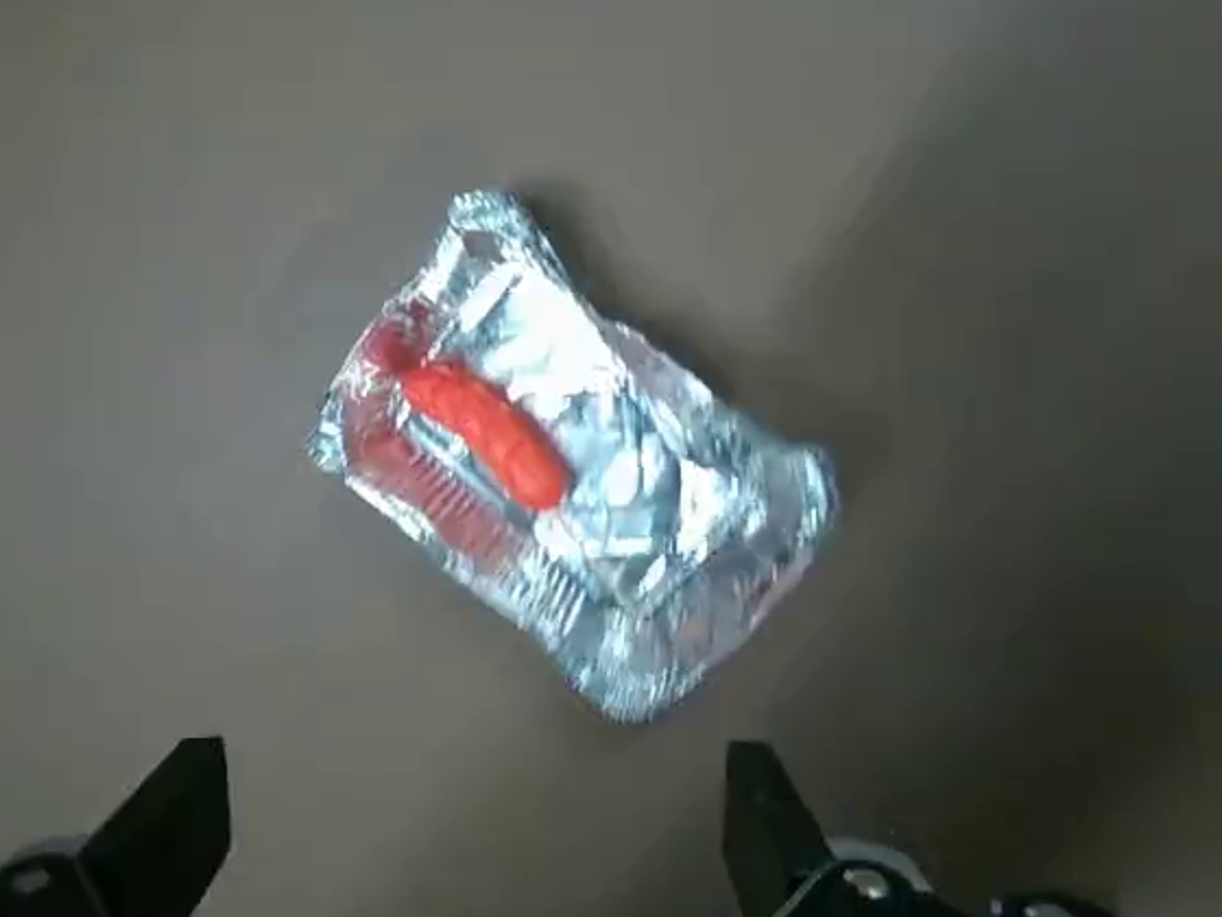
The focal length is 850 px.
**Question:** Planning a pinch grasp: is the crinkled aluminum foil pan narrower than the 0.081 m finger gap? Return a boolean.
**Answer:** false

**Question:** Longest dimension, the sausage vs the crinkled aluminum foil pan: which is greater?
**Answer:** crinkled aluminum foil pan

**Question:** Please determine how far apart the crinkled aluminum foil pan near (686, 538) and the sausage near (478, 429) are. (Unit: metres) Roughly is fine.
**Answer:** 0.12

